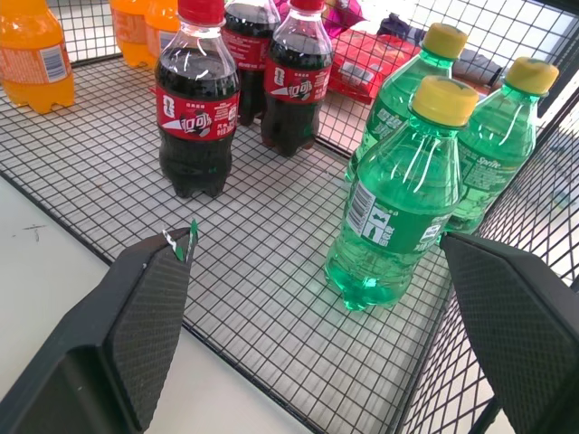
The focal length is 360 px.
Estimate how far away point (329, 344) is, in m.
0.248
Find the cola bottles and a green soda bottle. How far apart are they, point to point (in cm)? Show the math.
Cola bottles: at (194, 112), depth ≈ 25.4 cm
Green soda bottle: at (398, 193), depth ≈ 19.3 cm
Gap in the image plane ≈ 14.1 cm
Depth gap = 25.4 - 19.3 = 6.1 cm
Straight-line distance = √(gap in the image plane² + depth gap²) = √(14.1² + 6.1²) = 15.4 cm
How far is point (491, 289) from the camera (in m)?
0.078
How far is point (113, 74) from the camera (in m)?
0.456
